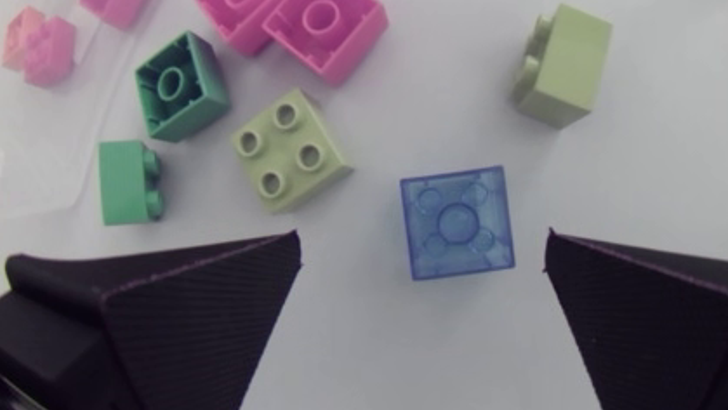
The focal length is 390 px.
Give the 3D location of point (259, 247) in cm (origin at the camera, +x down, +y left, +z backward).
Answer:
(1.0, 2.5, -9.0)

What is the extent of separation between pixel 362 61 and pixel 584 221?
10.2 cm

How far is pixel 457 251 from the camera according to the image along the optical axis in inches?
4.57

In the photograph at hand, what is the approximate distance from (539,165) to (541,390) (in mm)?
89

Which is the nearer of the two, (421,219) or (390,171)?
(421,219)

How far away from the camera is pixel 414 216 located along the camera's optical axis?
0.387 feet

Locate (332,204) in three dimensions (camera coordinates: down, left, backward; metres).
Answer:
(0.000, 0.012, -0.145)

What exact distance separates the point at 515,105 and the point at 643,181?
0.059 meters

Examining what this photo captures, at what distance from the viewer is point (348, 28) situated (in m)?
0.128

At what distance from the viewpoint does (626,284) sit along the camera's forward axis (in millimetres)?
62

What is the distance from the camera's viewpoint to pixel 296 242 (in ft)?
0.362

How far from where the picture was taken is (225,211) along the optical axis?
0.505ft

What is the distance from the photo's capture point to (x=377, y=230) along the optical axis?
14.2 cm

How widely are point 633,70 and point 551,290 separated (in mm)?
91

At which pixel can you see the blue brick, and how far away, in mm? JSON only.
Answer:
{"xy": [456, 221], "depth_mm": 116}

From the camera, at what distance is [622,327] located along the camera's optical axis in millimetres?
63

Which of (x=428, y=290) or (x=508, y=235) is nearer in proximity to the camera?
(x=508, y=235)

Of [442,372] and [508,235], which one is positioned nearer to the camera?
[508,235]
